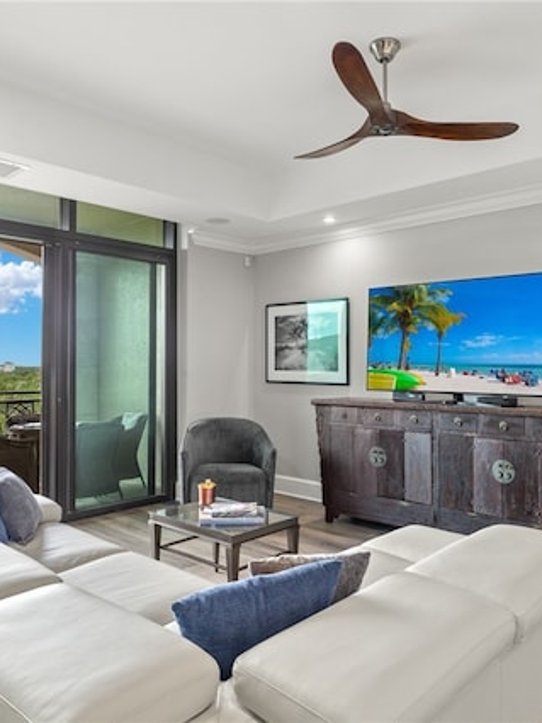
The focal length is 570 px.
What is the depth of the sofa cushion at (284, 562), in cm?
160.5
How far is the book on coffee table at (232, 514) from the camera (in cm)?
312.3
